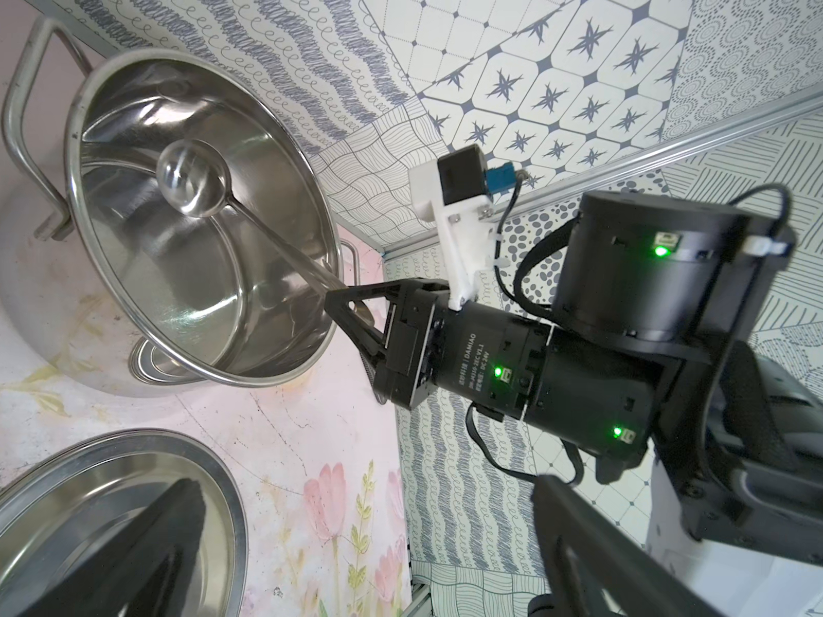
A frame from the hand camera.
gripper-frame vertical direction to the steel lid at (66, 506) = Down.
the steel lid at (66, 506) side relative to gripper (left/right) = Left.
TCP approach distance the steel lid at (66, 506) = 0.116 metres.
